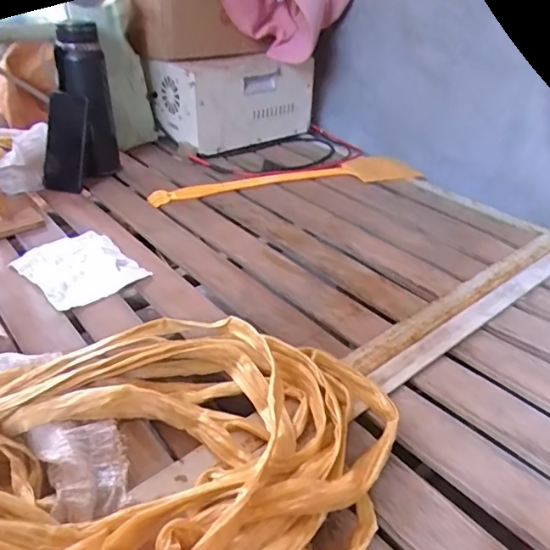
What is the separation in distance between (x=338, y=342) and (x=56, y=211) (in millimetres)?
507

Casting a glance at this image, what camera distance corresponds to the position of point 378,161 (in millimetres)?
1016

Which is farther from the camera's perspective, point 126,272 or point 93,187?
point 93,187

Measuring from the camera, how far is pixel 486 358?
1.829ft

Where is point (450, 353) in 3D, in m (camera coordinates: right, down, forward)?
(0.198, 0.089, 0.564)

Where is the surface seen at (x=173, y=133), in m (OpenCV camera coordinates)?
(-0.207, -0.289, 1.019)

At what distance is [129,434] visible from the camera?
44.8 centimetres

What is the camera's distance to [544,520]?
0.390 metres

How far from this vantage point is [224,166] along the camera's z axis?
1013mm

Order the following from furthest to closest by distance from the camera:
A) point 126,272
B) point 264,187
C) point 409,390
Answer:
point 264,187 → point 126,272 → point 409,390

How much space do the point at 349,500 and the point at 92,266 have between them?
44.7 centimetres

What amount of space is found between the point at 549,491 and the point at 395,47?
0.886 m

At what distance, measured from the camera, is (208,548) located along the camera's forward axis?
325mm

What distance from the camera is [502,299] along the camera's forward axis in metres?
0.648

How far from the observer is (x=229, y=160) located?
1006 millimetres

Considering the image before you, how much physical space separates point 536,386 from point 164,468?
381 millimetres

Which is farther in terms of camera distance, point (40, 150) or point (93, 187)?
point (93, 187)

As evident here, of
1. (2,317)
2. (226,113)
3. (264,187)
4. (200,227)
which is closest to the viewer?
(2,317)

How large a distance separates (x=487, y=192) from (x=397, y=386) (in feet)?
2.069

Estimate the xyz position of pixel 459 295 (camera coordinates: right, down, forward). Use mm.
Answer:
(241, 27, 652)

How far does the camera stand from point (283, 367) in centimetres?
51.1

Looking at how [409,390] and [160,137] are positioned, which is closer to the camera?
[409,390]

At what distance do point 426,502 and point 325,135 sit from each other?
89.5 cm
